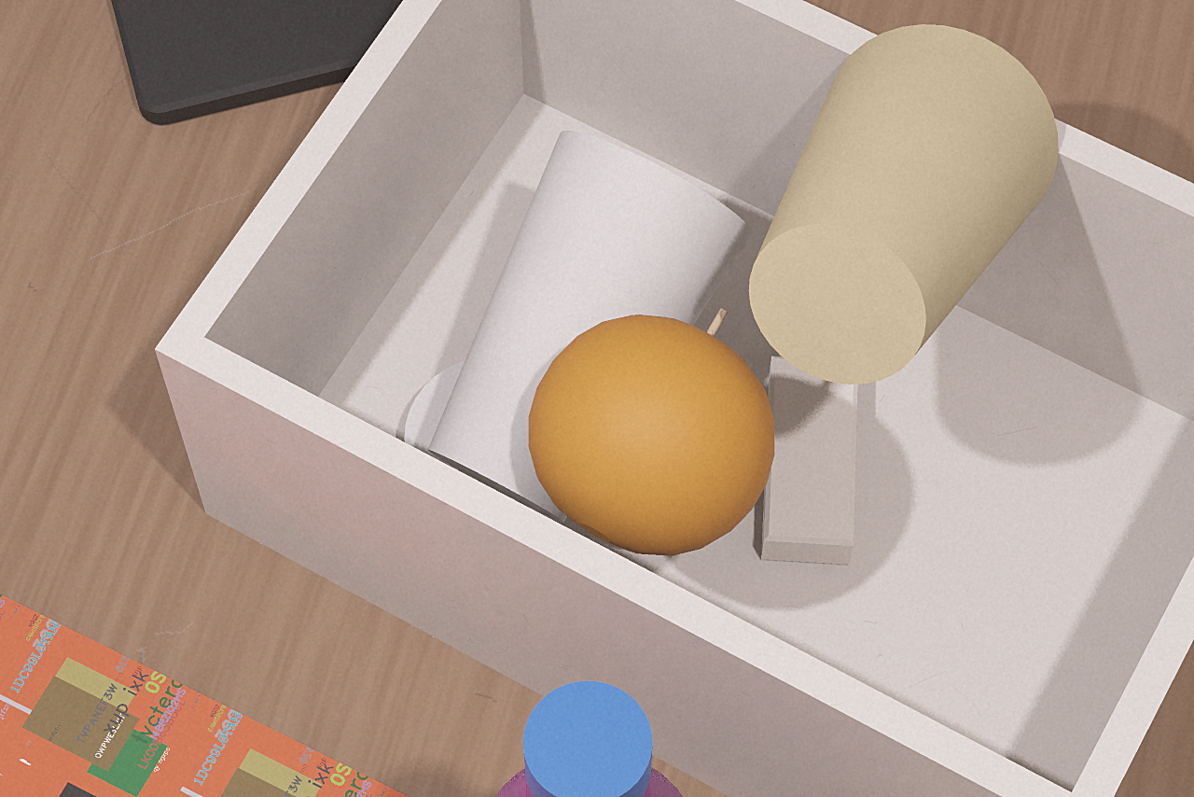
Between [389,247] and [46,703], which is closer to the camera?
[46,703]

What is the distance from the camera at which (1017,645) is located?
2.990 feet

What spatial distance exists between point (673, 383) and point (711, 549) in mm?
141

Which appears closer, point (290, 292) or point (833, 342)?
point (833, 342)

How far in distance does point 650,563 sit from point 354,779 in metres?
0.123

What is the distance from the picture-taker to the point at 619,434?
2.605ft

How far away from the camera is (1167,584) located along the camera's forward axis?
3.020 ft

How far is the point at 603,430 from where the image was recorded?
2.610 feet

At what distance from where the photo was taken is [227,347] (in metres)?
0.850

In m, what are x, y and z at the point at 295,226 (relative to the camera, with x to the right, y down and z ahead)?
(-0.091, -0.052, 0.855)

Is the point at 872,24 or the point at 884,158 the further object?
the point at 872,24

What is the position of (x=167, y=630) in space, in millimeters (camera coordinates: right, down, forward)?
(-139, 75, 917)

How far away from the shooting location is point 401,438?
0.943 meters

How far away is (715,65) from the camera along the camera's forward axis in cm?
91.8

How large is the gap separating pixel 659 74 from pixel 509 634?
7.78 inches

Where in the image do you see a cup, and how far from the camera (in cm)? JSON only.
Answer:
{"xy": [574, 281], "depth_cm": 85.5}

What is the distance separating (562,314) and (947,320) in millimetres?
168

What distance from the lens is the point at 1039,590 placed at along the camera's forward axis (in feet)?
3.018
